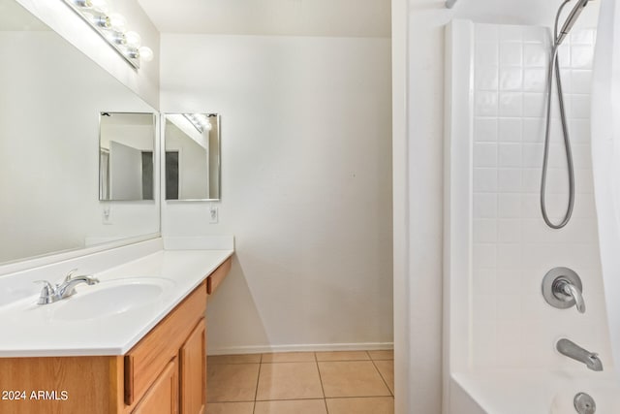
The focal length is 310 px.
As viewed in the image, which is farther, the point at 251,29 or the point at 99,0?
the point at 251,29

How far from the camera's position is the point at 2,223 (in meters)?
1.03

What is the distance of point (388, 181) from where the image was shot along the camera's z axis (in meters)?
2.36

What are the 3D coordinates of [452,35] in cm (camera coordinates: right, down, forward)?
(55, -66, 117)

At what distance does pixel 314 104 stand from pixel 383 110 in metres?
0.53

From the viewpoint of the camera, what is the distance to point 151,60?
2.11m

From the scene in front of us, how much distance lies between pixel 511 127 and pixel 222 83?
1.90 metres

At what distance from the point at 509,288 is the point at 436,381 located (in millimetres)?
474

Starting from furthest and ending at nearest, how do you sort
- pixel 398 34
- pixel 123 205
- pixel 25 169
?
pixel 123 205
pixel 398 34
pixel 25 169

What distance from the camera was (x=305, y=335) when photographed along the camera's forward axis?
7.68 feet

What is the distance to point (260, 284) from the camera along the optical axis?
2318mm

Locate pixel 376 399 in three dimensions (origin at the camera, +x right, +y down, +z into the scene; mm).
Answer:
(389, 1129, 1789)

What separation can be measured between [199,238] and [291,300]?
0.83 m

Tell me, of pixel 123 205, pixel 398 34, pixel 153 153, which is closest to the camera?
pixel 398 34

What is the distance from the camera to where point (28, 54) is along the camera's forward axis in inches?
44.4

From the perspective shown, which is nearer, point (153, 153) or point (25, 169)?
point (25, 169)

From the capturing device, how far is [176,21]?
6.96ft

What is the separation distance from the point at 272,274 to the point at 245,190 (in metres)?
0.67

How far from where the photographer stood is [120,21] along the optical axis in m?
1.67

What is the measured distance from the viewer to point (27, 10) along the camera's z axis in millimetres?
1124

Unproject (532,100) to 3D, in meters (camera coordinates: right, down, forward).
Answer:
(0.89, -0.43, 1.23)

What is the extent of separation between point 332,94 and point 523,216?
1.57 m

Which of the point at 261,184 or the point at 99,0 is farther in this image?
the point at 261,184
